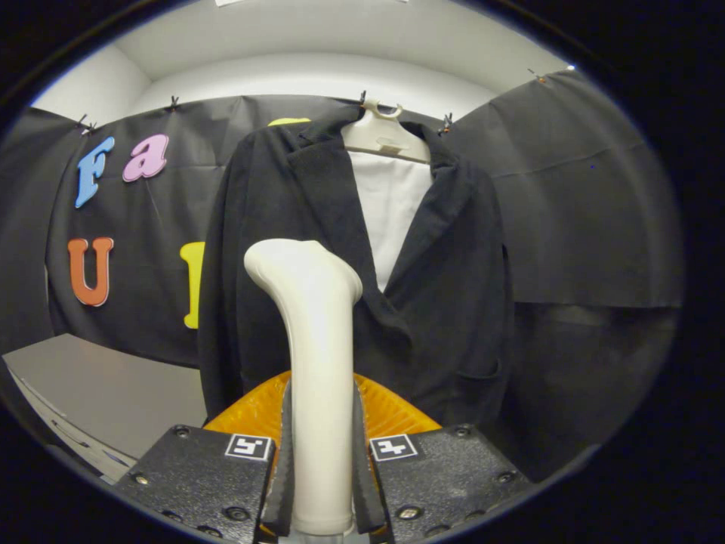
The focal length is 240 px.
Depth reading at the spot at pixel (432, 256), in centimeters? Number only. 26.1
Figure out whether the spot at pixel (347, 394) or the spot at pixel (257, 314) is nearer the camera. spot at pixel (347, 394)
What distance is there between the spot at pixel (384, 171) and the spot at pixel (347, 394), in centimeters? Number only. 26.4
Next: the spot at pixel (384, 171) or the spot at pixel (178, 234), which is closer to the camera? spot at pixel (384, 171)
Give me the range from the camera to the spot at pixel (429, 258). Give it in centimeters. Number only. 25.9
Find the distance between the spot at pixel (429, 289) and the camera. Give it in centimeters. Number only. 25.9
How far off is the spot at pixel (432, 256) from the spot at pixel (257, 314), in centimeters? Number only. 19.3
